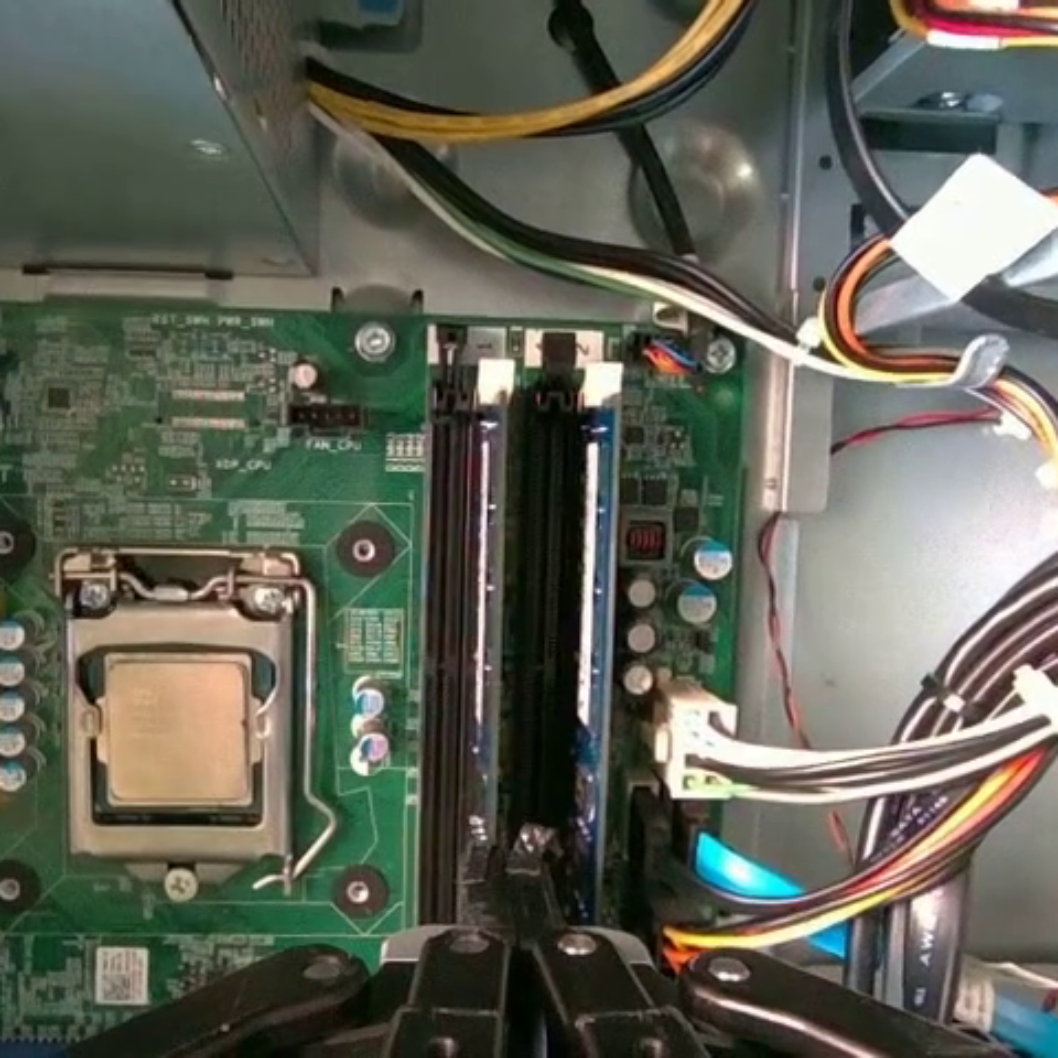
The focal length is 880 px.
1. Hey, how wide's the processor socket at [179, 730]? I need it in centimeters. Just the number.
3
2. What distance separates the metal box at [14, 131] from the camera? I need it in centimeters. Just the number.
11
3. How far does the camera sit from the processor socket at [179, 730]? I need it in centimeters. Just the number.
18
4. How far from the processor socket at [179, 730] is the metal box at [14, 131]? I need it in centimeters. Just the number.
12
